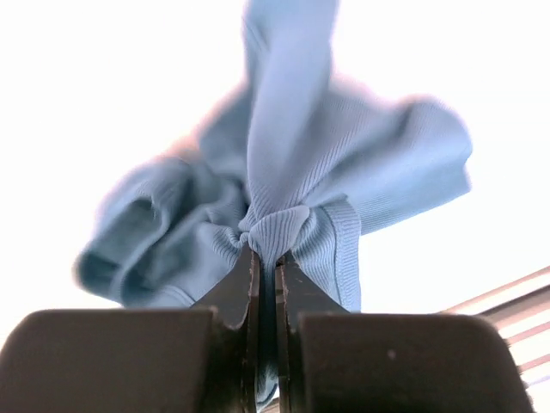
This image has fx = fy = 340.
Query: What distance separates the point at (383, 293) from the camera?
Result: roughly 279 mm
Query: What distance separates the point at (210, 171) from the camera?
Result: roughly 244 mm
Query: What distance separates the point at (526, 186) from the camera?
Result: roughly 271 mm
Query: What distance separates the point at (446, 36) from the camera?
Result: roughly 252 mm
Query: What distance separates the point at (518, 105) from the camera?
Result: roughly 262 mm
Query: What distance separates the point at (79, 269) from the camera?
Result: roughly 259 mm
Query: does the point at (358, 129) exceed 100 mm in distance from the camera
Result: yes
